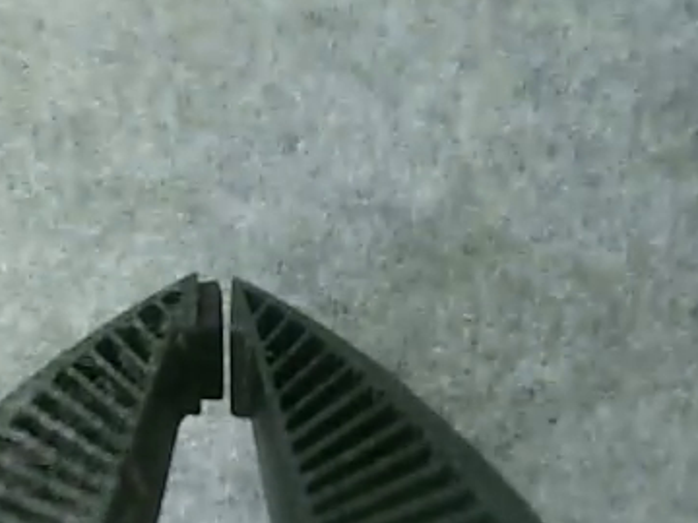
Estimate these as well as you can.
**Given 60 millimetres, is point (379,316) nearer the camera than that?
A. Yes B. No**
B. No

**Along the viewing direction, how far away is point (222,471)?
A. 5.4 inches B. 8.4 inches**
A. 5.4 inches

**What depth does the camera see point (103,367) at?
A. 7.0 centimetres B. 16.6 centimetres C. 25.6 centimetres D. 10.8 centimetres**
D. 10.8 centimetres

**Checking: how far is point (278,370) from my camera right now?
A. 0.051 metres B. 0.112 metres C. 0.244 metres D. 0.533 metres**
B. 0.112 metres

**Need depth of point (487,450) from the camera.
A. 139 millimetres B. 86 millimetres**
A. 139 millimetres

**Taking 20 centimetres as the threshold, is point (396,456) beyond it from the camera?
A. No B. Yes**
A. No

